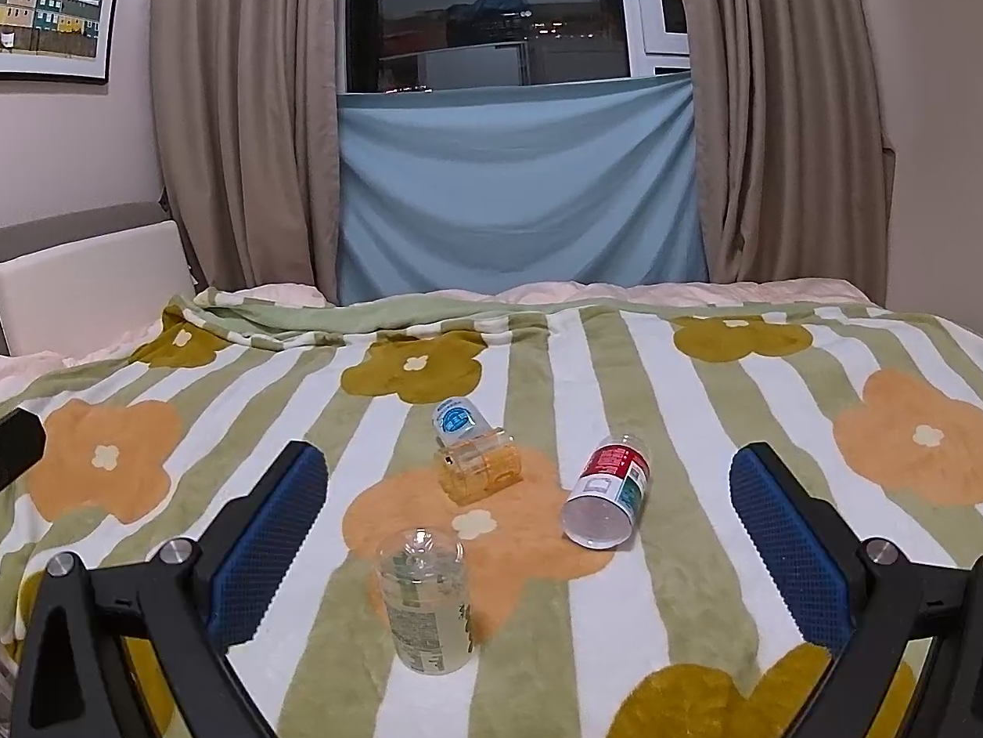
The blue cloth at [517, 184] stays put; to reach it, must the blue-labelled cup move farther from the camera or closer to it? farther
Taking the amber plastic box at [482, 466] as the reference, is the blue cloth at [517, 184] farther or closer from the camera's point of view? farther
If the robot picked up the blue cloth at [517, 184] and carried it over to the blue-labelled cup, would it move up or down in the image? down
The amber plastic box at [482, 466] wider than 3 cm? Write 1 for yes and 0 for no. 1
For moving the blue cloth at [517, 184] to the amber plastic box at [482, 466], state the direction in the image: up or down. down
